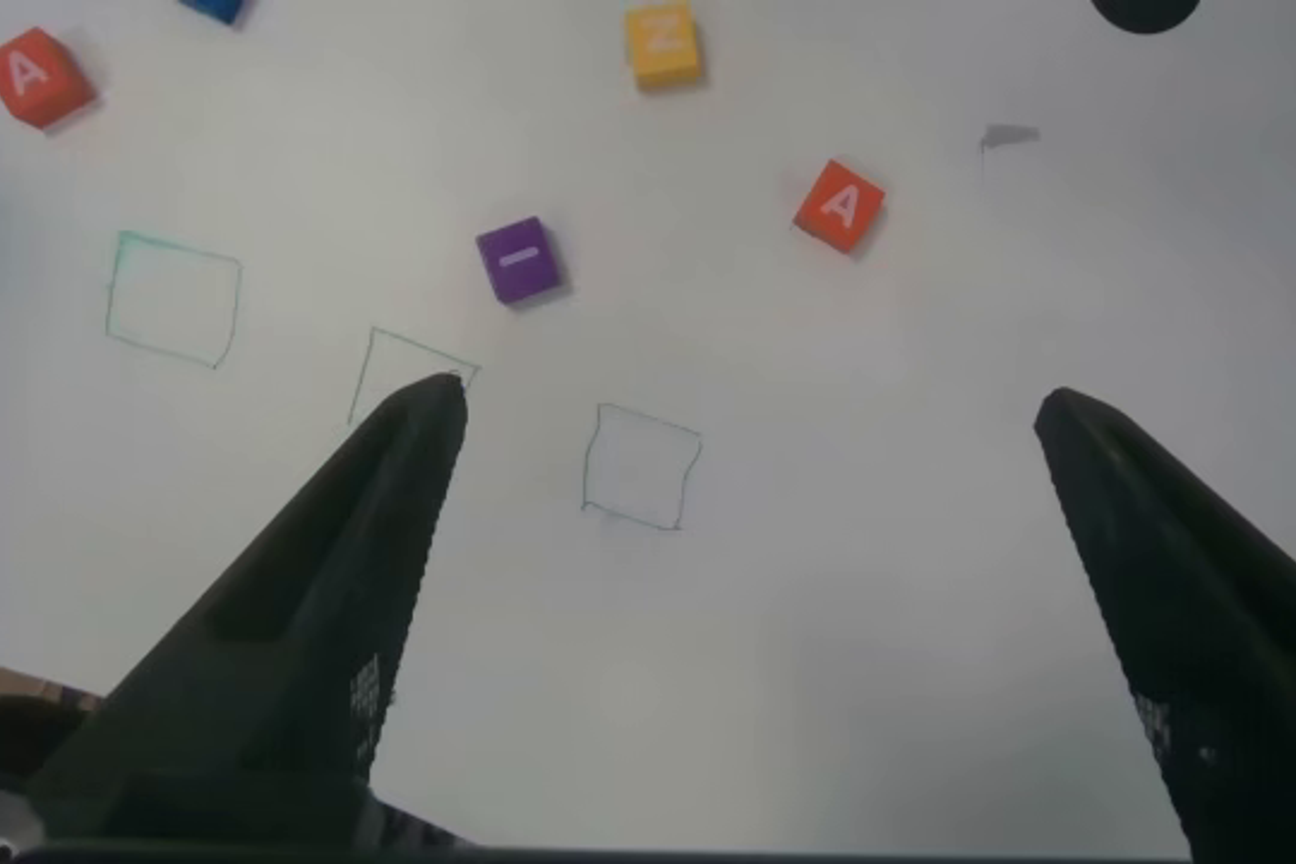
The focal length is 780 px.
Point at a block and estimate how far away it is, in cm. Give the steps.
Pixel: (32, 70)
Edges: (3, 102), (71, 56)
Apparent span = sqrt((71 - 3)^2 + (102 - 56)^2) = 82 px
Actual span: about 3.5 cm
Depth = focal length * actual span / apparent span = 780 * 3.5 / 82 = 33.3 cm
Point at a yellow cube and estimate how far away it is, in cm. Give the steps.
Pixel: (651, 44)
Edges: (629, 51), (693, 40)
Apparent span = sqrt((693 - 629)^2 + (51 - 40)^2) = 65 px
Actual span: about 2.9 cm
Depth = focal length * actual span / apparent span = 780 * 2.9 / 65 = 34.8 cm
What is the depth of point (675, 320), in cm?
36.5
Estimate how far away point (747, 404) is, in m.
0.366
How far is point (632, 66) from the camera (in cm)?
35.9
